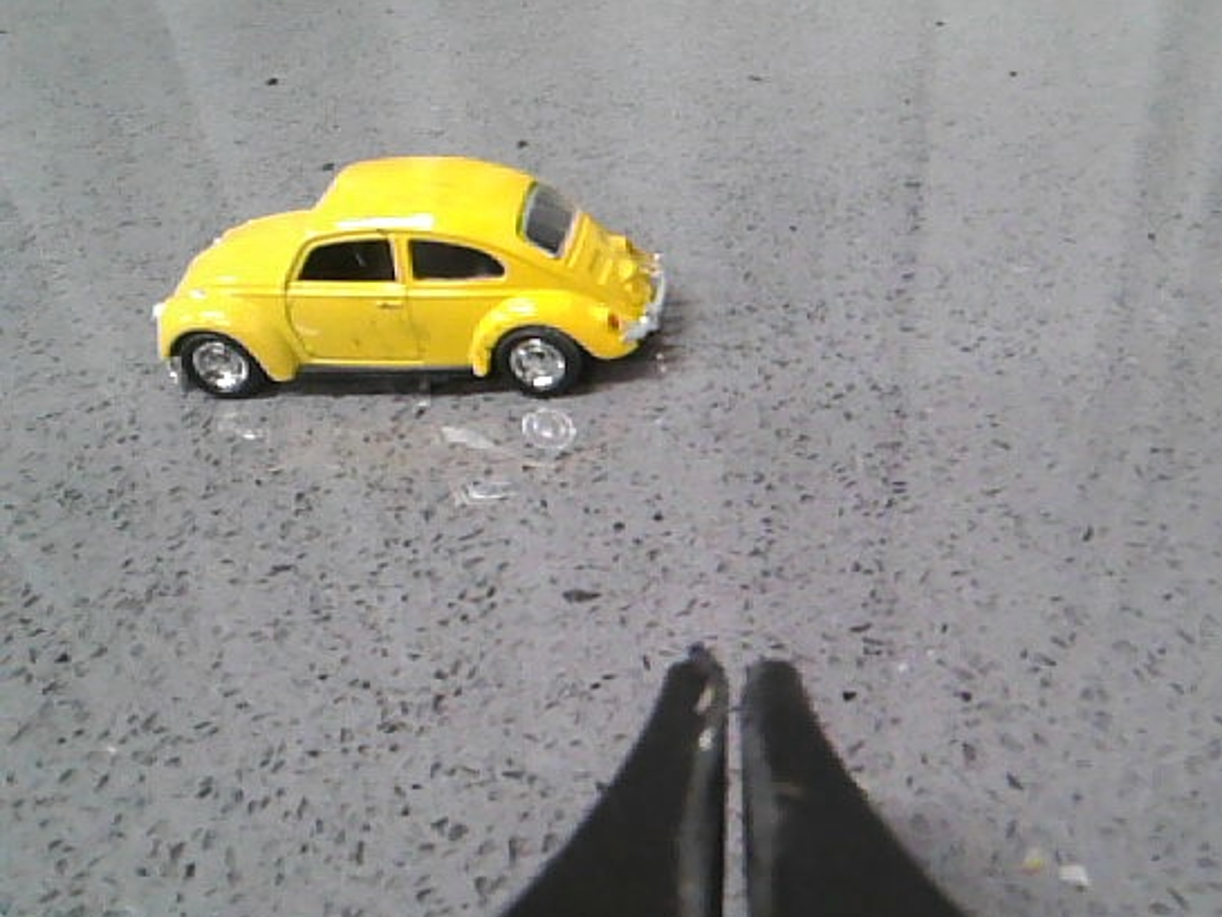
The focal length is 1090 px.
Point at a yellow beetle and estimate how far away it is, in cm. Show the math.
Position in the image: (431, 263)
Endpoints: (184, 276), (662, 276)
Span in the image = 662 - 184 = 478 px
True span ≈ 10.4 cm
Distance = focal length · true span / span in the image = 1090 · 10.4 / 478 = 23.7 cm
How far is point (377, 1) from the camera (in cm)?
49.2
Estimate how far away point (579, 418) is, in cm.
23.3
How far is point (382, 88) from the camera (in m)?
0.402
